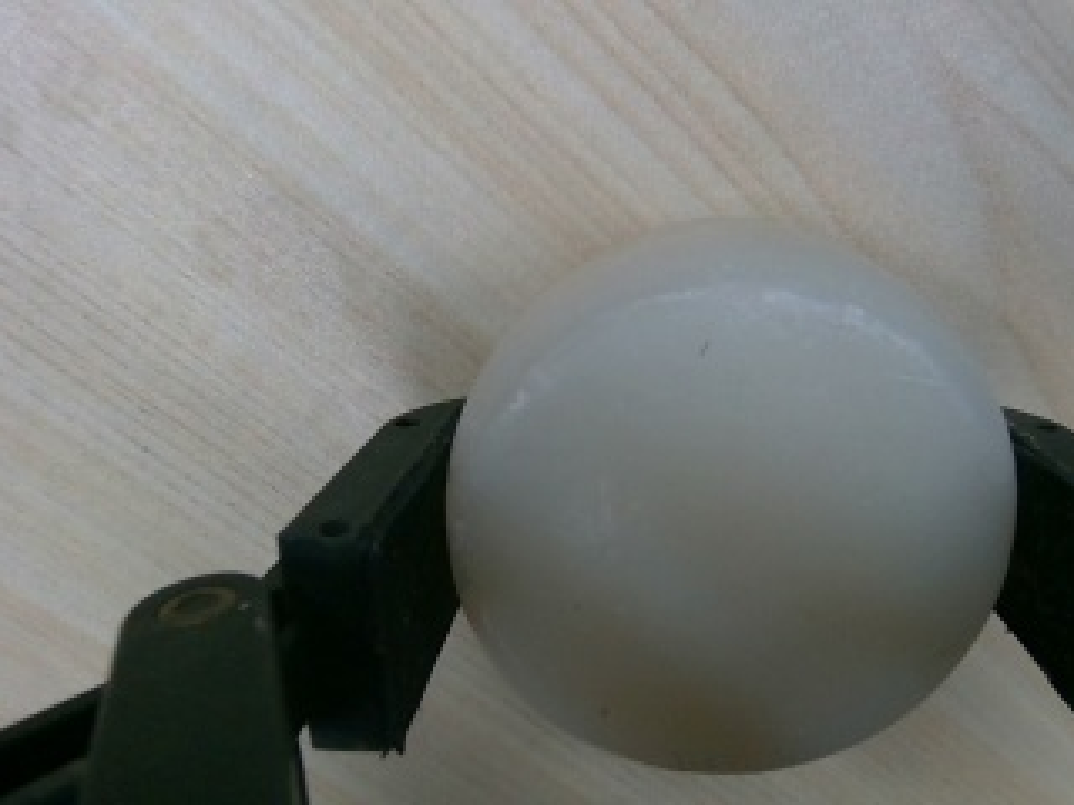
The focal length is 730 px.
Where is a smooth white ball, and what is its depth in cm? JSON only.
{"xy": [733, 484], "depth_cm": 7.4}
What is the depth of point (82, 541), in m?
0.115
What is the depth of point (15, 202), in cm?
9.8
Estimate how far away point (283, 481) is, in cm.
11.3
